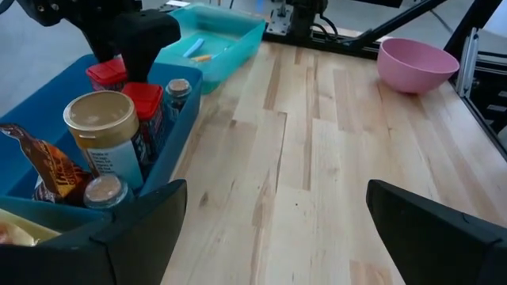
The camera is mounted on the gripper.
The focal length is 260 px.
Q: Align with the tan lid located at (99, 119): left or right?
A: I'm going with left.
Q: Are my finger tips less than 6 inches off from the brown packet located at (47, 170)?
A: No
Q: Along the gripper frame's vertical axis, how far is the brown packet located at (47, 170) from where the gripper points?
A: It's 0.032 meters down in the gripper's frame.
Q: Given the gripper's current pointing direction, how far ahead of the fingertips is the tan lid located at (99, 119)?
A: The tan lid located at (99, 119): 0.126 meters.
